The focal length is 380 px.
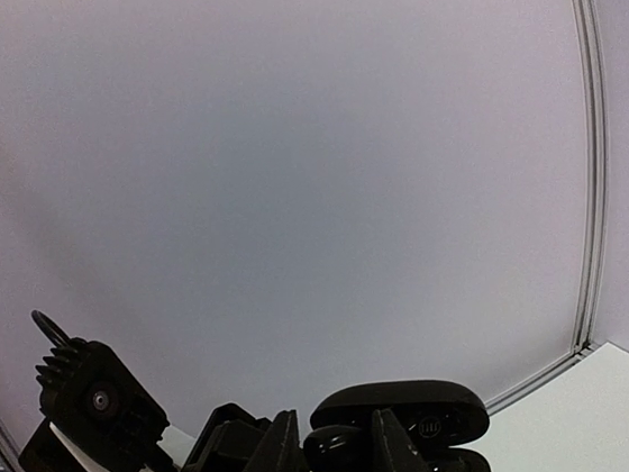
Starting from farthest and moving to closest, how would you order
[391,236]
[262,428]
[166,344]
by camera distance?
[391,236], [166,344], [262,428]

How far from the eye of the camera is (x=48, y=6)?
0.951 feet

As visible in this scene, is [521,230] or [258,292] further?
[521,230]

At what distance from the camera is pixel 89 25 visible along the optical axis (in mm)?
311

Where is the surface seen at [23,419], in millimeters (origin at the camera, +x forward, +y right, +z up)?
(384, -407, -255)

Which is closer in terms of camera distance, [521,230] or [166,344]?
[166,344]

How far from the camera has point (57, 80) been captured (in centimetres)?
31.6

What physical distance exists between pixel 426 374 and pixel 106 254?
1.551 ft

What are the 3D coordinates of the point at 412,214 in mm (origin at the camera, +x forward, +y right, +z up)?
(471, 123, 27)

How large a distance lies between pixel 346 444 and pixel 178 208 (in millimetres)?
348

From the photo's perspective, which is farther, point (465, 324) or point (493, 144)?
point (465, 324)

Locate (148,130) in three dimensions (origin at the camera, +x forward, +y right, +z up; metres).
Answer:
(0.361, -0.172, 0.107)

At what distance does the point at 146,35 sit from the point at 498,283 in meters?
0.580

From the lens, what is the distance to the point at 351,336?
1.601ft

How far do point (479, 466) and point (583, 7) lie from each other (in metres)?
0.726

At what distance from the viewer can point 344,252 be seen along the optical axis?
0.456 metres

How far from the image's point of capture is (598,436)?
15.98 inches

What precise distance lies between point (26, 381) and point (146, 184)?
314 millimetres

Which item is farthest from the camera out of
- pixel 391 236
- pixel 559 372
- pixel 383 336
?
pixel 559 372

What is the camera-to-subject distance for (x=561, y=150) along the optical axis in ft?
1.731

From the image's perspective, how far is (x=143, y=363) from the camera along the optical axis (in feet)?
1.365

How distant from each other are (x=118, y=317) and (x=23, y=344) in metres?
0.143

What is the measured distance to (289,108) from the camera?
1.304 ft
